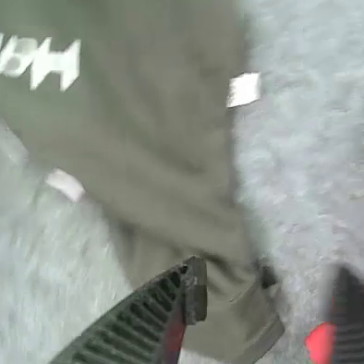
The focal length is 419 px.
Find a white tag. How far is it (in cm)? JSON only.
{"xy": [242, 90], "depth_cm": 24.2}
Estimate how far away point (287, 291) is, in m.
0.27
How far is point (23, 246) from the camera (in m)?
0.25
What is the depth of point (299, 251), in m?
0.27
